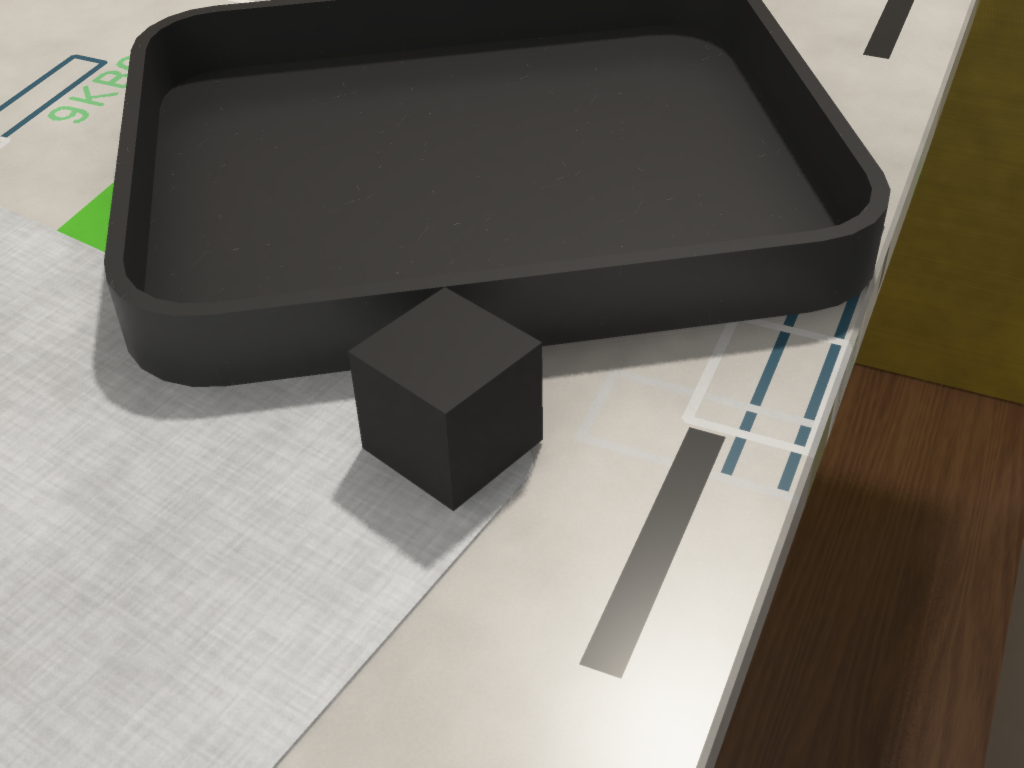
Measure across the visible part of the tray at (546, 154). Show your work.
Real span: about 29.0 cm
Edge pixels: (110, 209), (843, 117)
Apparent span = sqrt((843 - 110)^2 + (209 - 117)^2) = 739 px
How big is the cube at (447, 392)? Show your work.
Real span: about 6.6 cm
Edge pixels: (372, 453), (524, 332)
Apparent span = sqrt((524 - 372)^2 + (453 - 332)^2) = 194 px
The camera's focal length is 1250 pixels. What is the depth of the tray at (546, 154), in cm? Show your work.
Distance from the camera = focal length * real span / apparent span = 1250 * 29.0 / 739 = 49.1 cm
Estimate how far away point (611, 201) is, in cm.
51.7
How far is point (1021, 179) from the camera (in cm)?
137.7
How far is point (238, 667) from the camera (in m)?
0.355
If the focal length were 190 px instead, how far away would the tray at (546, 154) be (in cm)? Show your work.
Distance from the camera = focal length * real span / apparent span = 190 * 29.0 / 739 = 7.5 cm
